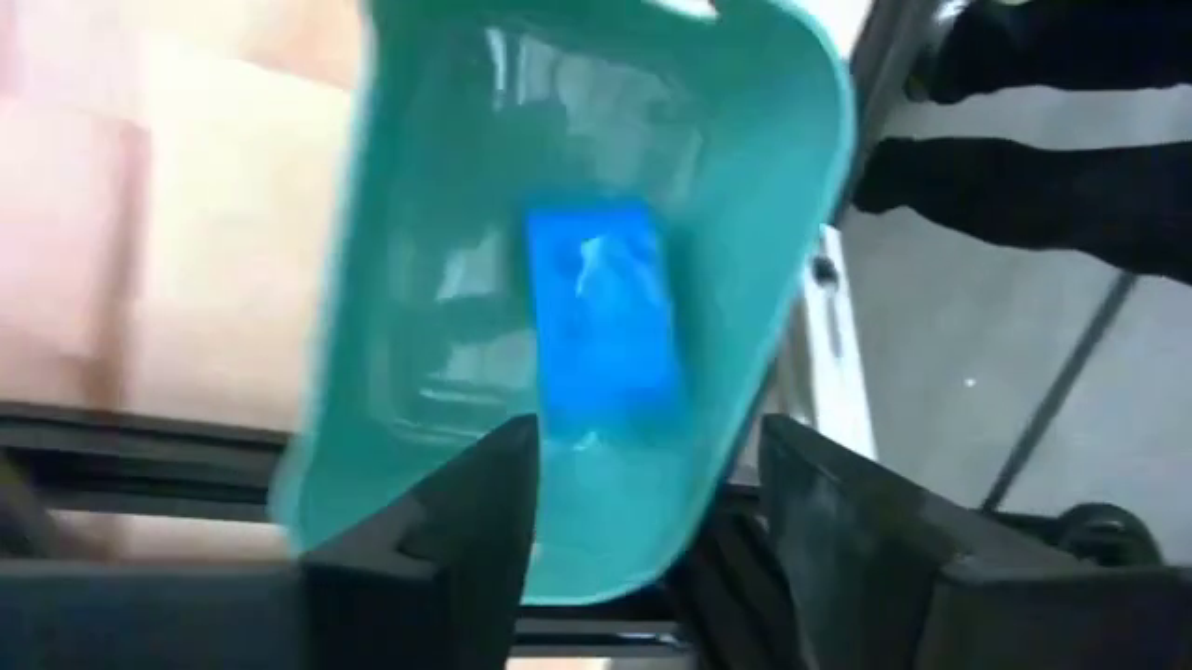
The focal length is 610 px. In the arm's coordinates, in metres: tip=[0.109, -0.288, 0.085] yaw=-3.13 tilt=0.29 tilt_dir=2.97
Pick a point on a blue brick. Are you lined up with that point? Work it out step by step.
Blue brick: pixel (600, 309)
Going straight down, the gripper lands at: (577, 329)
Offset right in the image ≈ 0.007 m
Offset up in the image ≈ 0.005 m
Image right, in the arm's axes = (cos(yaw), sin(yaw)) = (cos(-3.13), sin(-3.13)) = (-1.000, -0.012)
Image up, in the arm's axes = (-sin(yaw), cos(yaw)) = (0.012, -1.000)
Move = offset right × image right + offset up × image up = 0.007 × (-1.000, -0.012) + 0.005 × (0.012, -1.000) = (-0.007, -0.005) m
Target = tip + move = (0.109, -0.288) + (-0.007, -0.005) = (0.102, -0.293) m
Distance to move = √((-0.007)² + (-0.005)²) = 0.009 m
Lined up (within 0.02 m)? 0.009 < 0.02, so yes
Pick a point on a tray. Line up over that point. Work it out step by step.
Tray: pixel (764, 222)
Going straight down, the gripper lands at: (577, 329)
Offset right in the image ≈ 0.048 m
Offset up in the image ≈ 0.027 m
Image right, in the arm's axes = (cos(yaw), sin(yaw)) = (cos(-3.13), sin(-3.13)) = (-1.000, -0.012)
Image up, in the arm's axes = (-sin(yaw), cos(yaw)) = (0.012, -1.000)
Move = offset right × image right + offset up × image up = 0.048 × (-1.000, -0.012) + 0.027 × (0.012, -1.000) = (-0.048, -0.028) m
Target = tip + move = (0.109, -0.288) + (-0.048, -0.028) = (0.061, -0.316) m
Distance to move = √((-0.048)² + (-0.028)²) = 0.056 m
Lined up to begin with (within 0.02 m)? 0.056 ≥ 0.02, so no
